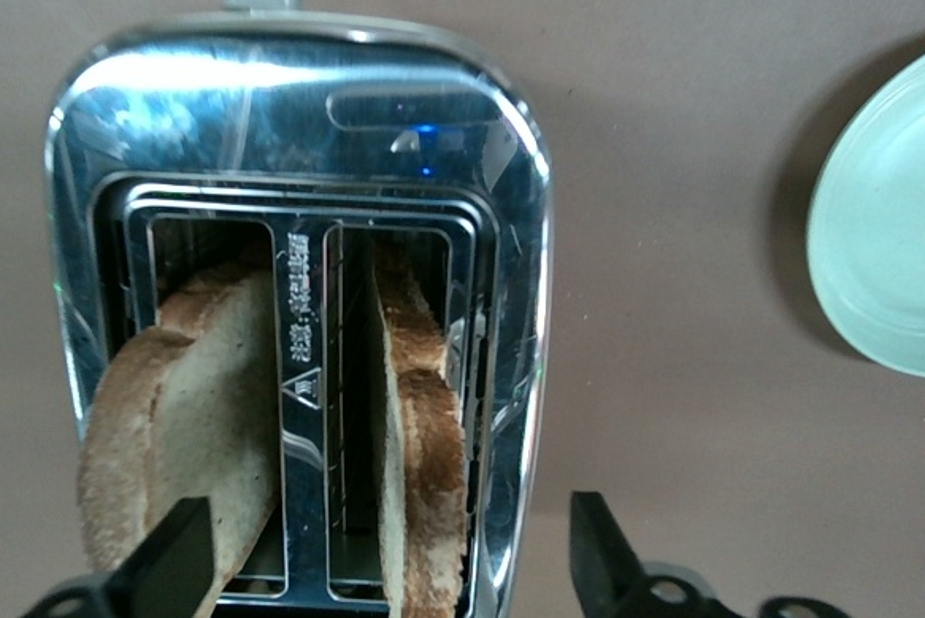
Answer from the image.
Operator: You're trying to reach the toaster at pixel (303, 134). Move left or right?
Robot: left
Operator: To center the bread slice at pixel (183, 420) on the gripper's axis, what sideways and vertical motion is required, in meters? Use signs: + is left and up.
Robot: (+0.06, +0.02)
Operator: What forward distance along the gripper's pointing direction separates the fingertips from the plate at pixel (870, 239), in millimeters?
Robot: 194
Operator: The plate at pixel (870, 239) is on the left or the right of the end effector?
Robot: right
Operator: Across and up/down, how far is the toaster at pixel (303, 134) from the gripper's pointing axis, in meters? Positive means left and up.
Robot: (+0.03, +0.10)
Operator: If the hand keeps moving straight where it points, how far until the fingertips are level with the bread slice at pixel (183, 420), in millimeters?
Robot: 8
